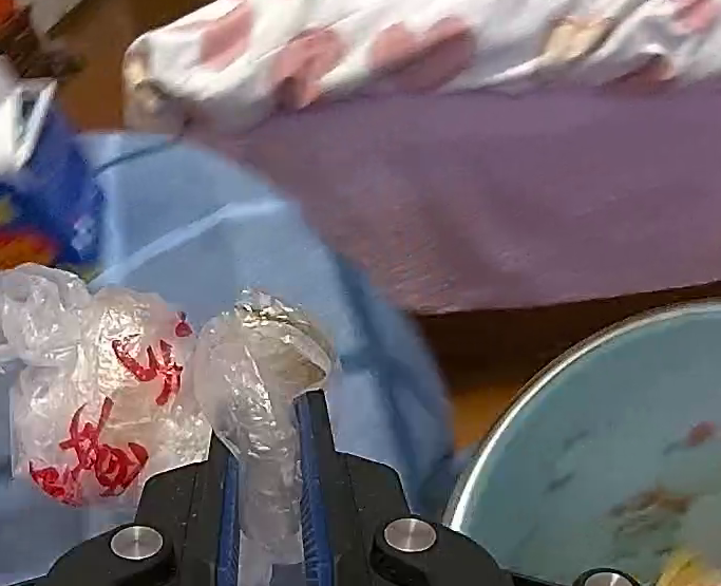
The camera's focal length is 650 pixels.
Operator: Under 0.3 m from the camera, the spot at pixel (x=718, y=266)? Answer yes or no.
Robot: no
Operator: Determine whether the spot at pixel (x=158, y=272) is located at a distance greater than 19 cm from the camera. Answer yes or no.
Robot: yes
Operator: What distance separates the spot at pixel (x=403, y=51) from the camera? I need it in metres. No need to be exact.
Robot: The spot at pixel (x=403, y=51) sits about 0.65 m away.
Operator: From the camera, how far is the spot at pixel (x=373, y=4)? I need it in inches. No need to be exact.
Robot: Roughly 26 in from the viewpoint.
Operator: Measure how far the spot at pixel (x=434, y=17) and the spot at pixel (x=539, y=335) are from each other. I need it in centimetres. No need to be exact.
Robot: 46 cm
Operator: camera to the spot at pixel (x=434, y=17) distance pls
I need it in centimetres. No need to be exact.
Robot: I'd say 64 cm.
